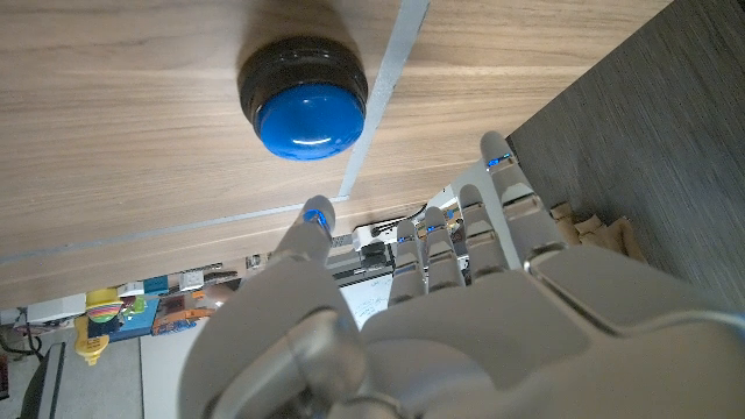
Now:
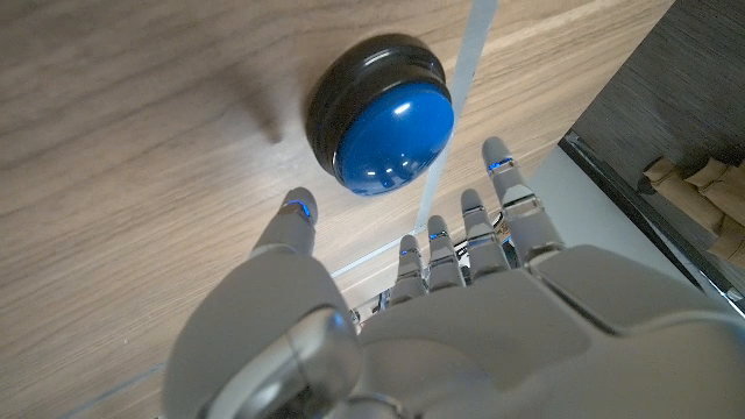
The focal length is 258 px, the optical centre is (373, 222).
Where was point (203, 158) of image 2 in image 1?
[115, 73]
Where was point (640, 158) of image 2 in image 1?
[553, 198]
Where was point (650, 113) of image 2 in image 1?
[571, 163]
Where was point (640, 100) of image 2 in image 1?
[569, 149]
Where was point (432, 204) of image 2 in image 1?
[357, 180]
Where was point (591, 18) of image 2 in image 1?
[497, 78]
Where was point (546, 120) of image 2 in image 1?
[462, 142]
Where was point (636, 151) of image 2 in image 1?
[552, 190]
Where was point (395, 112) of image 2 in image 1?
[303, 100]
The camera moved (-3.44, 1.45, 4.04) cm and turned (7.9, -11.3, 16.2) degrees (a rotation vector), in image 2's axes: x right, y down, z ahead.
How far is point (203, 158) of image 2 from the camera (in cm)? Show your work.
Match in image 1: (115, 73)
Lens distortion: small, but non-square pixels can throw off triangulation
Estimated depth ≈ 13.1 cm
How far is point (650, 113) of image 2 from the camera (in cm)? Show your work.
Match in image 1: (571, 163)
Lens distortion: small, but non-square pixels can throw off triangulation
Estimated depth ≈ 120.7 cm
